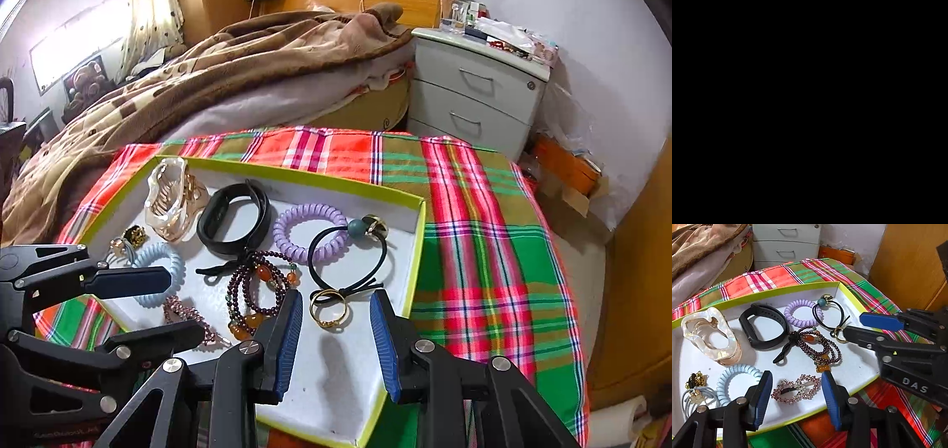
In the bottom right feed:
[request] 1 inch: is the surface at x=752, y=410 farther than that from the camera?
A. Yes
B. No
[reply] A
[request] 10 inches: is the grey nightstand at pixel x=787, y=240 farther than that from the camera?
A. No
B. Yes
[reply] B
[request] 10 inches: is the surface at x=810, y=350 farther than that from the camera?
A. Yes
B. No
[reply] B
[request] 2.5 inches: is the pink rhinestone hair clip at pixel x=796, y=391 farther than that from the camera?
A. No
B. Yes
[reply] B
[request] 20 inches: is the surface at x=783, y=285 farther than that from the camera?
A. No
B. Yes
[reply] A
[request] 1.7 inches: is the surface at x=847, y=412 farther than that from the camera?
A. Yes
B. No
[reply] A
